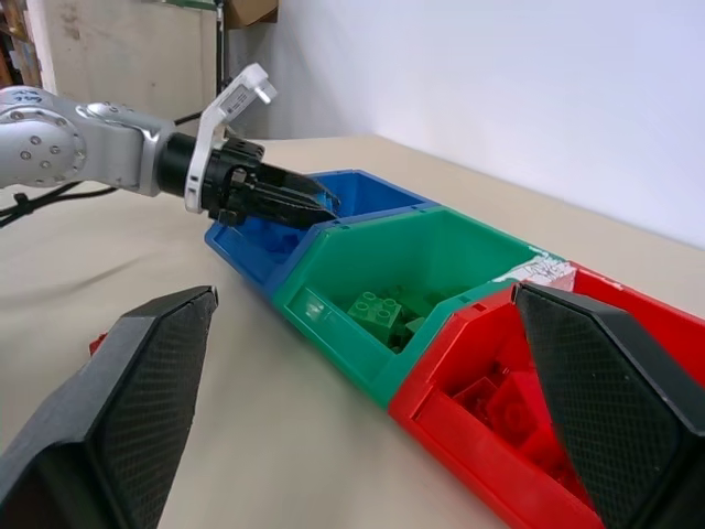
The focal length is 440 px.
(1) What distance is the spot at pixel (594, 367) from the camera at?
Solution: About 72 mm from the camera.
(2) Next, the distance between the spot at pixel (455, 364) and the spot at pixel (149, 374).
Solution: Estimated: 205 mm.
(3) Please tell me the depth of the spot at pixel (149, 374) as seen from the camera.
Solution: Roughly 68 mm.
(4) Depth estimate for the spot at pixel (455, 364), please.
Solution: 246 mm.
(5) Compute the depth of the spot at pixel (148, 317) in camera coordinates.
Solution: 76 mm or so.
(6) The spot at pixel (431, 316) is how far from the camera?
Solution: The spot at pixel (431, 316) sits about 249 mm away.
(7) At what distance from the camera does the spot at pixel (249, 423) appear?
Solution: It's roughly 256 mm from the lens.
